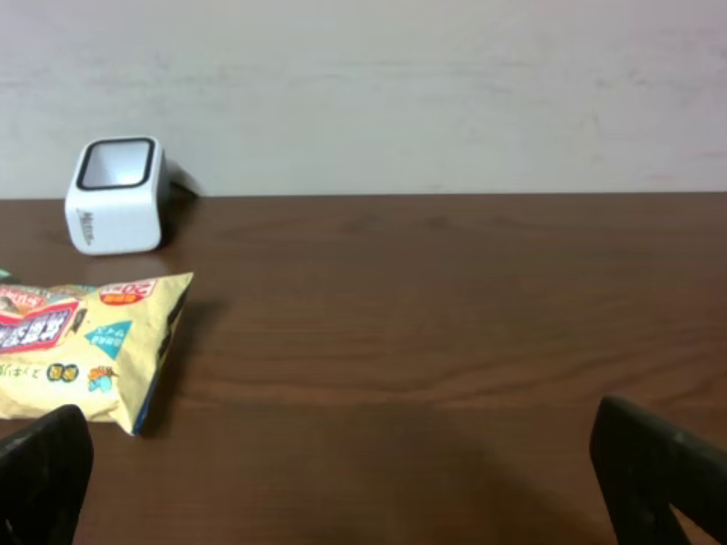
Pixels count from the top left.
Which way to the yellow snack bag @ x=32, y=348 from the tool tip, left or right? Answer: left
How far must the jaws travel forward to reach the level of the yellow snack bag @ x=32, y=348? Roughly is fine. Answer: ~7 in
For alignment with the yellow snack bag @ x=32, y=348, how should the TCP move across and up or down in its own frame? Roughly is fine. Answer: left: 8 in, down: 4 in
